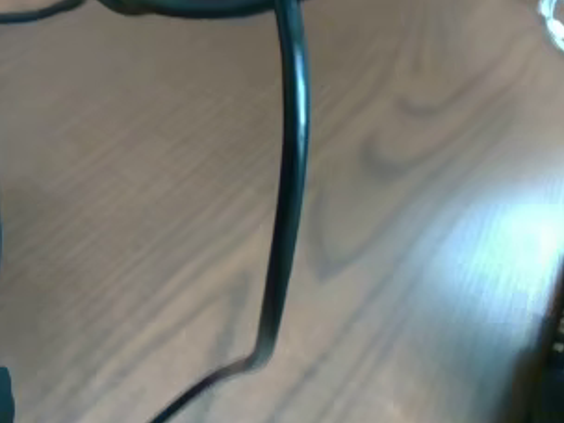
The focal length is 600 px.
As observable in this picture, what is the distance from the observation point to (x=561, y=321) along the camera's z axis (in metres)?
0.467

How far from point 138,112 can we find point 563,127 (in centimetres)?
45.9

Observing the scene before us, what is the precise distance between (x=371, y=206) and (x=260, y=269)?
10.7 cm

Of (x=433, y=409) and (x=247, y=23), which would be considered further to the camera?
(x=247, y=23)

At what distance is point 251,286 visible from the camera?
13.09 inches

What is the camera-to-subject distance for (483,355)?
413 millimetres

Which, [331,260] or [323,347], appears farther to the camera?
[331,260]

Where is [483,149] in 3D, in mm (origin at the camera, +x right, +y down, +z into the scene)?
(171, -53, 510)

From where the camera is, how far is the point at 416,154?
458 mm

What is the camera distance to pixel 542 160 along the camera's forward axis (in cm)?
55.8

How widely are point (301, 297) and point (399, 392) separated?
0.273 feet

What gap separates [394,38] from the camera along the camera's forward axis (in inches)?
19.81

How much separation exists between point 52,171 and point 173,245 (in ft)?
0.231

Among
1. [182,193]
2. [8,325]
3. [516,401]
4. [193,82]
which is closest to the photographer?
[8,325]

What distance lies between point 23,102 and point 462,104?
14.37 inches

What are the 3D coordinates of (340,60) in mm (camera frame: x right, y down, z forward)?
(44, -115, 453)

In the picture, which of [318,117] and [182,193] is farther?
[318,117]

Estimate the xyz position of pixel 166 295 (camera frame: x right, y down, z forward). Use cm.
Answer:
(-5.8, 4.2, 30.2)

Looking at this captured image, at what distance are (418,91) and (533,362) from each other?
0.225 metres

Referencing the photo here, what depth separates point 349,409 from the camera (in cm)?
33.6

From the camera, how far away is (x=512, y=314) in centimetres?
44.6

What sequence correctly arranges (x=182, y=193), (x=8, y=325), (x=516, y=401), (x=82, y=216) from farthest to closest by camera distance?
(x=516, y=401)
(x=182, y=193)
(x=82, y=216)
(x=8, y=325)

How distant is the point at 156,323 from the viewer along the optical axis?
29.4 cm
